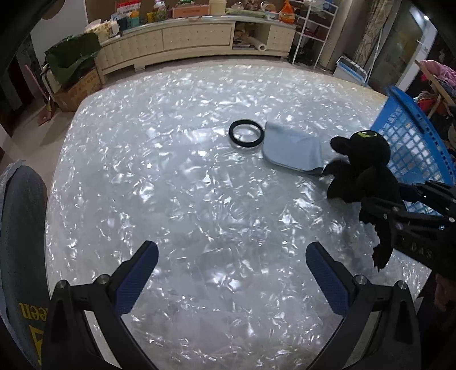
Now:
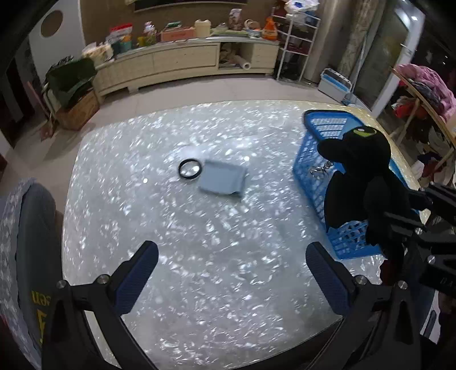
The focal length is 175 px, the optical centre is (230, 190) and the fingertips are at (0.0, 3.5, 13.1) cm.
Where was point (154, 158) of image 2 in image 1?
[187, 118]
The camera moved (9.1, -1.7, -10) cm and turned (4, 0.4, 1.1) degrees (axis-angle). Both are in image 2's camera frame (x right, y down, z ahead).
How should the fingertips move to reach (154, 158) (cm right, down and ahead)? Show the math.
In image 1: (187, 118)
Lens distortion: too large to triangulate
Estimated depth ≈ 32.5 cm
Right of the camera ≈ -15.2 cm
Down from the camera ≈ -6.5 cm
Offset = (right, down, depth) - fingertips = (-15.2, -6.5, 32.5) - (0.0, 3.5, 13.1) = (-15.2, -10.0, 19.4) cm
Would the fingertips close on that exact spot? no
